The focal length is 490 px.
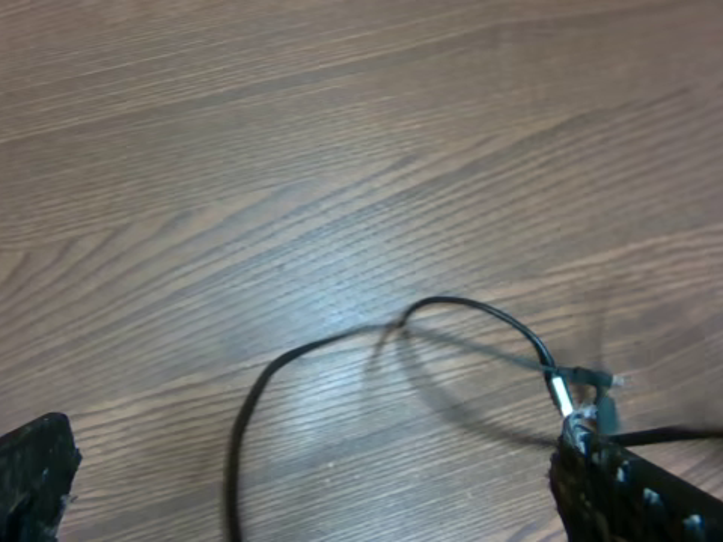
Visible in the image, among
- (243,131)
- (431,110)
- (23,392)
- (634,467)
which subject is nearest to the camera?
(634,467)

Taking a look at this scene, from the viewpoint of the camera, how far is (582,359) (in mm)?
381

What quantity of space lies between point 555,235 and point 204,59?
1.041 feet

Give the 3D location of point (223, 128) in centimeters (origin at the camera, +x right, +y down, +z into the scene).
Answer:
(-10.9, -11.2, 37.8)

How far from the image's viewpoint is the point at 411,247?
380mm

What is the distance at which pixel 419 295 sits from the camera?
37.2 centimetres

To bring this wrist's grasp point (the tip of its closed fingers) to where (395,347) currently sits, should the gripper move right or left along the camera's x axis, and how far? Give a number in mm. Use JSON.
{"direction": "right", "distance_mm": 33}

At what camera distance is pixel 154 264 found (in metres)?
0.344

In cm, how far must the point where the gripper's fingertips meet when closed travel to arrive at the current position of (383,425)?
26.2

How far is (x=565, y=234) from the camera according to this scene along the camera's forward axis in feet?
1.327

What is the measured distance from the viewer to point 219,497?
1.035 ft

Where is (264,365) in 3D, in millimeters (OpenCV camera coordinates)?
(-69, 66, 340)

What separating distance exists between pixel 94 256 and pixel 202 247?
0.078 m

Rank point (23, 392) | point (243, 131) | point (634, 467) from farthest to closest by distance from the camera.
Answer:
1. point (243, 131)
2. point (23, 392)
3. point (634, 467)

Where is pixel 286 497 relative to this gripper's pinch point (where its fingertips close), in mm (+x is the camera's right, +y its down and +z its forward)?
(-41, 118, 228)

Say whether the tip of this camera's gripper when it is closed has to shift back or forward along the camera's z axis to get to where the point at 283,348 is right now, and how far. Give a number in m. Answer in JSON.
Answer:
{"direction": "forward", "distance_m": 0.251}

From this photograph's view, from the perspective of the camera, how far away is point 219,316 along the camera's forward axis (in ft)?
1.126

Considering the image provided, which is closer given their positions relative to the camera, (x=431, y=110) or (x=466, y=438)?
(x=466, y=438)

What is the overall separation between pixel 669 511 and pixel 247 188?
34.1 centimetres

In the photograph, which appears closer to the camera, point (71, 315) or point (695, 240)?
point (71, 315)

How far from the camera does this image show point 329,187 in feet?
1.250

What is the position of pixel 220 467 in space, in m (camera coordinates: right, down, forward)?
(-0.095, 0.132, 0.320)

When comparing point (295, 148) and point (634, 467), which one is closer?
point (634, 467)

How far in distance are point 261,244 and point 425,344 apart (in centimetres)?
14.1

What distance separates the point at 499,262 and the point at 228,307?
0.209 m

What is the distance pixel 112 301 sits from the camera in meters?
0.333

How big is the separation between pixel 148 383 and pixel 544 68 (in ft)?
1.361
